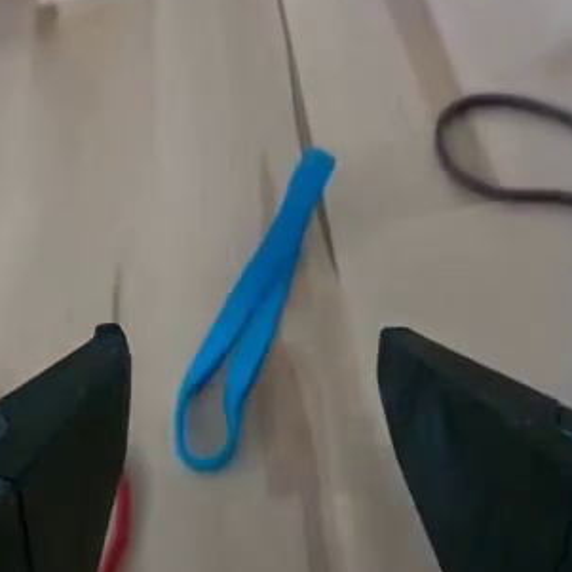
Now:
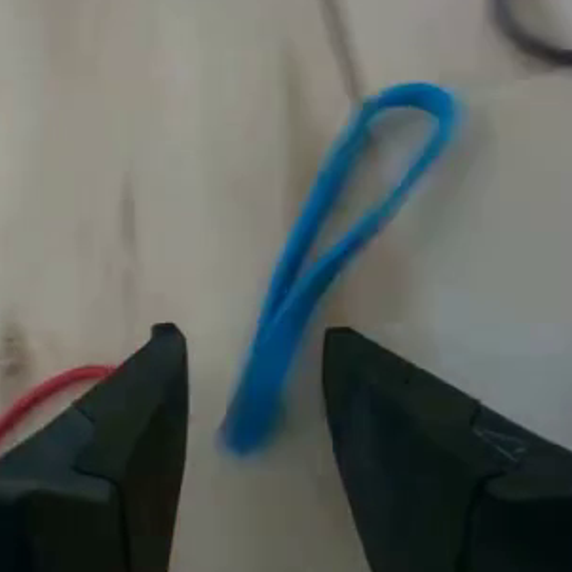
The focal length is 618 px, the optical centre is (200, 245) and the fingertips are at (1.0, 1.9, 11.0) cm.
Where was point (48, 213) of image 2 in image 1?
[46, 290]
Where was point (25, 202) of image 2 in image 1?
[27, 279]
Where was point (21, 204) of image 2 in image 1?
[23, 280]
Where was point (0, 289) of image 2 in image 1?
out of view
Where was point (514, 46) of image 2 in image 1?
[452, 181]
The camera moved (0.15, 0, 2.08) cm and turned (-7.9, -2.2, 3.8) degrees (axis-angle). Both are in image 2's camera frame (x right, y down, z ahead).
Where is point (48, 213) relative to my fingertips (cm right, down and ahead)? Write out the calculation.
Match in image 1: (46, 290)
Lens distortion: small
Without the rotation = (46, 290) rotated by (7.9, 2.2, -3.8) degrees = (72, 214)
Disparity in x = 72 − 48 = 24 px
Pixels from centre = 72 − 200 = -128 px
Depth = (focal length × move right − pixels from centre × move ahead) ÷ disparity = (618 × 0.15 − (-128) × 2.08) ÷ 24 = (92.7 − (-266.24)) ÷ 24 = 358.94 ÷ 24 = 15.0 cm
Right of the camera = (x − centre x) × depth ÷ focal length = (48 − 200) × 15.0 ÷ 618 = -3.7 cm
Down from the camera = (y − centre y) × depth ÷ focal length = (213 − 245) × 15.0 ÷ 618 = -0.8 cm
Offset = (right, down, depth) − fingertips = (-3.7, -0.8, 15.0) − (1.0, 1.9, 11.0) = (-4.7, -2.7, 4.0) cm
If I closed now, would that point be between the fingertips? no
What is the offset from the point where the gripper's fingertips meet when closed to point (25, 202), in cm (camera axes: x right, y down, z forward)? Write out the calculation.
Match in image 1: (27, 279)
Lens distortion: small
Without the rotation = (27, 279) rotated by (7.9, 2.2, -3.8) degrees = (52, 204)
Disparity in x = 52 − 25 = 27 px
Pixels from centre = 52 − 200 = -148 px
Depth = (focal length × move right − pixels from centre × move ahead) ÷ disparity = (618 × 0.15 − (-148) × 2.08) ÷ 27 = (92.7 − (-307.84)) ÷ 27 = 400.54 ÷ 27 = 14.8 cm
Right of the camera = (x − centre x) × depth ÷ focal length = (25 − 200) × 14.8 ÷ 618 = -4.2 cm
Down from the camera = (y − centre y) × depth ÷ focal length = (202 − 245) × 14.8 ÷ 618 = -1.0 cm
Offset = (right, down, depth) − fingertips = (-4.2, -1.0, 14.8) − (1.0, 1.9, 11.0) = (-5.2, -2.9, 3.8) cm
If I closed now, would that point be between the fingertips? no
